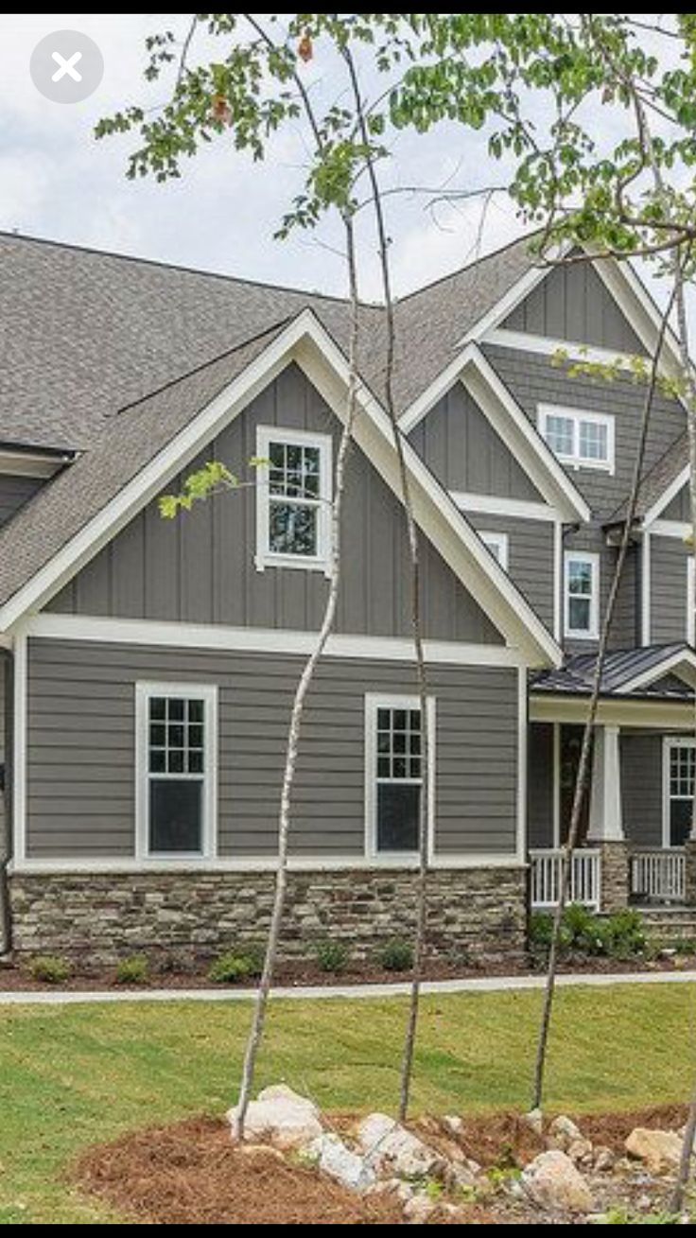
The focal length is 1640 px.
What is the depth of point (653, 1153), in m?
9.156
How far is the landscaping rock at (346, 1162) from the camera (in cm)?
785.2
